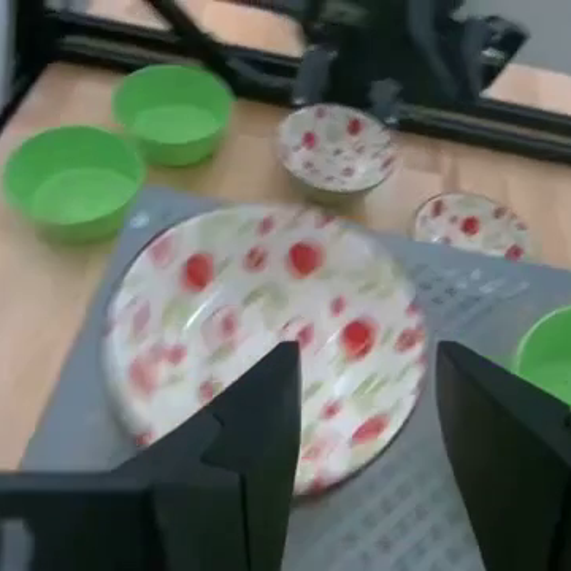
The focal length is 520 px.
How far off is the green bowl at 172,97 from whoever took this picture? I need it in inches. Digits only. 23.3
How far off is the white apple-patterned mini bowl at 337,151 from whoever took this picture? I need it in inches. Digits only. 22.5
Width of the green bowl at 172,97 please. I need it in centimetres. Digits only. 12.2
